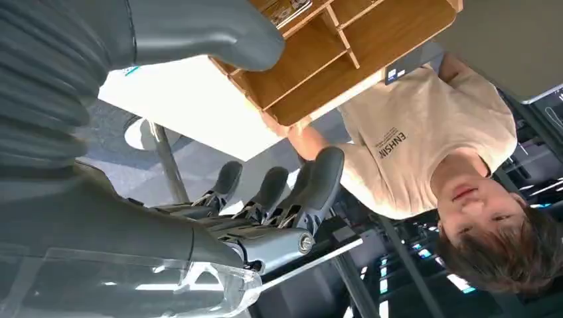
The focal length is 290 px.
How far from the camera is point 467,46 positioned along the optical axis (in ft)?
1.044

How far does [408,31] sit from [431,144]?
0.521 metres

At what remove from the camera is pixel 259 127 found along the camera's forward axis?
22.41 inches

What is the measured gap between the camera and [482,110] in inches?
27.75

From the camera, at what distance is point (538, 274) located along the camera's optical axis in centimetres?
48.5

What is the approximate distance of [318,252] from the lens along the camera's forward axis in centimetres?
97.7

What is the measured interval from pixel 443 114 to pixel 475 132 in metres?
0.084

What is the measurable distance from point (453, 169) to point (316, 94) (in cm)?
51.9

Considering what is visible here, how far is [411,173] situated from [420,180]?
27mm

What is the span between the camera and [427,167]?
2.315ft

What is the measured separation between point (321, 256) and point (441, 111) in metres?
0.561

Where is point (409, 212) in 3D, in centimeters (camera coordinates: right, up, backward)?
(32.6, -13.4, -73.5)

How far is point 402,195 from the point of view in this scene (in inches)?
28.75

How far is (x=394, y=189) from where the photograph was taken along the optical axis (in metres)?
0.736

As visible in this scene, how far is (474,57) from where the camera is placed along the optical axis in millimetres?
309

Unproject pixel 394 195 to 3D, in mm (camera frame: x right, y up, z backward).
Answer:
(289, -87, -736)

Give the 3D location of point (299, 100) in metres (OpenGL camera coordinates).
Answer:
(0.018, 0.064, -0.301)
